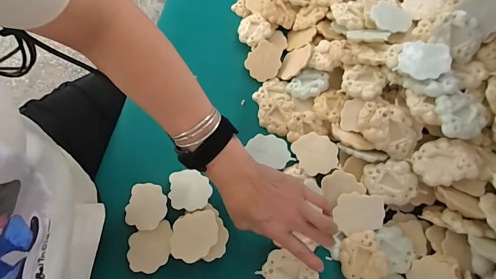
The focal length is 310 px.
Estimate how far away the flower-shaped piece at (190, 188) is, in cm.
43.7
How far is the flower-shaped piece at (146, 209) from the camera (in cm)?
42.9
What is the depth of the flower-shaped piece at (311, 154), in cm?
45.0
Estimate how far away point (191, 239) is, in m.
0.397
